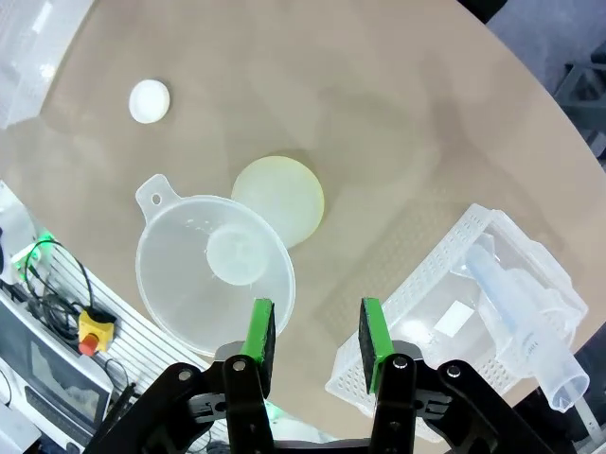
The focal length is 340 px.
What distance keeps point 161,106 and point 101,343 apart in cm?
54.9

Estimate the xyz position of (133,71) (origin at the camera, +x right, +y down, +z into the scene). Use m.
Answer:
(-0.213, -0.202, 0.357)

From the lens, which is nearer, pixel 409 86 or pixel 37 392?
pixel 409 86

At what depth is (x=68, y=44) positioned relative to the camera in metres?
0.348

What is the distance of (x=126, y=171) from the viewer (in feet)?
1.326

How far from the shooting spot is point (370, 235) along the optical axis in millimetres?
396

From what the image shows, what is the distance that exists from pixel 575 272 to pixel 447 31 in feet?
1.199

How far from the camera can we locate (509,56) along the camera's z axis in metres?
0.303

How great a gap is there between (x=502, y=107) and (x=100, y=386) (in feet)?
3.190

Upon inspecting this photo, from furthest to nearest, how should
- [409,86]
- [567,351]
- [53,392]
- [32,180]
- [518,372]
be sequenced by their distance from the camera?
[53,392] → [32,180] → [518,372] → [409,86] → [567,351]

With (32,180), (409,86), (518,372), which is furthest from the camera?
(32,180)

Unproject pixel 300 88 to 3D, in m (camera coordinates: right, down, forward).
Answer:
(-0.005, -0.157, 0.348)

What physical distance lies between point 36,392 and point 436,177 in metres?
1.277

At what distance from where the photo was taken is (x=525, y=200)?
14.05 inches

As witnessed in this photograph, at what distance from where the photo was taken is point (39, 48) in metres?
0.303

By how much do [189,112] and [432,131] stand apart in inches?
10.88

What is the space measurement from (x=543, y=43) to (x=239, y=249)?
143.9cm

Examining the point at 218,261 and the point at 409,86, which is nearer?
the point at 218,261

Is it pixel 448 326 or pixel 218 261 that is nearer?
pixel 218 261

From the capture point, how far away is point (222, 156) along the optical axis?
1.258ft

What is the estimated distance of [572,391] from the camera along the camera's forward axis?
15.8 cm

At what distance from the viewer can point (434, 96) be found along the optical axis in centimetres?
33.3

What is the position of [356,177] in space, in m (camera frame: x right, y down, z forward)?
(0.057, -0.062, 0.374)
